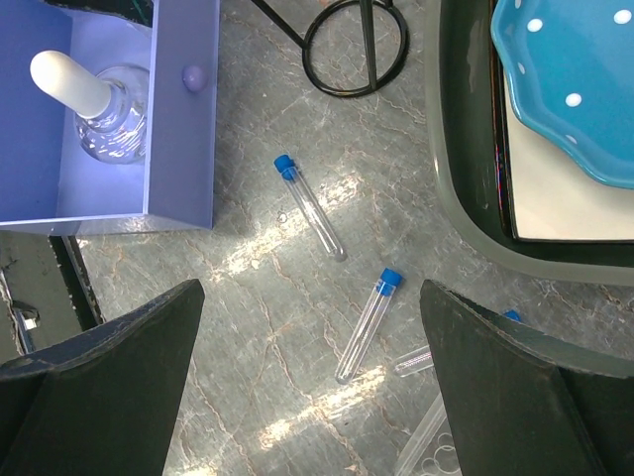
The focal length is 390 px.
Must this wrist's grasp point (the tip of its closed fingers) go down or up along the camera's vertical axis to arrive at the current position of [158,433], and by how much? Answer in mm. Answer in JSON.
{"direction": "down", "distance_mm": 34}

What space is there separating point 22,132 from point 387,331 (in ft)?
1.13

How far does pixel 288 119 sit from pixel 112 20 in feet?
0.72

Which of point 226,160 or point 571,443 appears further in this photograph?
point 226,160

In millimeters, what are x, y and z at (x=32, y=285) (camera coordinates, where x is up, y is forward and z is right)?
(-43, 361, -267)

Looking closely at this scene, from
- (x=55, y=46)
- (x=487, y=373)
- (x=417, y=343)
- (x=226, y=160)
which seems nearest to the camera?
(x=487, y=373)

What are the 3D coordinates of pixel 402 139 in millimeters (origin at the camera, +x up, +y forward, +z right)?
(71, 276, 63)

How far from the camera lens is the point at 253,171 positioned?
0.31 meters

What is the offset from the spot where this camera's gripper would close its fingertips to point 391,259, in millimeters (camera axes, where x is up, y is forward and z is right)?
(7, 120, 55)

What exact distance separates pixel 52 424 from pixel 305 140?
0.26 metres

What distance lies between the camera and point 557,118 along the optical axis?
0.20 m

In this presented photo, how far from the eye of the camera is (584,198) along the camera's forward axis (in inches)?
8.14

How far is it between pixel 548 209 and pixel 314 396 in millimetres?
191

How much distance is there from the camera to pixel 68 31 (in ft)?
1.24

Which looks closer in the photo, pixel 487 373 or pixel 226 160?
pixel 487 373

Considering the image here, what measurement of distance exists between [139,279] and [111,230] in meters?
0.05

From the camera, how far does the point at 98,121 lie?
10.82 inches

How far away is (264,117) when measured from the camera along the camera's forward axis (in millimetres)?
311

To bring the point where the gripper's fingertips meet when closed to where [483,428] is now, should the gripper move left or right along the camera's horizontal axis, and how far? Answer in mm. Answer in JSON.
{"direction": "right", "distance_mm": 44}

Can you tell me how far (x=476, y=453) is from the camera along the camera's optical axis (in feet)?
0.33

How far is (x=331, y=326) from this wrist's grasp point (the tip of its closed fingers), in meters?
0.13

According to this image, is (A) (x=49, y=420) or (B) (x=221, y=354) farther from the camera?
(B) (x=221, y=354)

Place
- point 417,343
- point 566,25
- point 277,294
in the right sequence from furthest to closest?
1. point 277,294
2. point 417,343
3. point 566,25

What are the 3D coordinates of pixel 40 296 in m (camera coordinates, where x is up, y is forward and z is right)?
(-0.053, 0.357, -0.256)

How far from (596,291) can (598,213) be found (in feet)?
0.18

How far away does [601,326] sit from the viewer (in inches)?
8.97

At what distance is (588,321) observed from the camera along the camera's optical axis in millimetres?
230
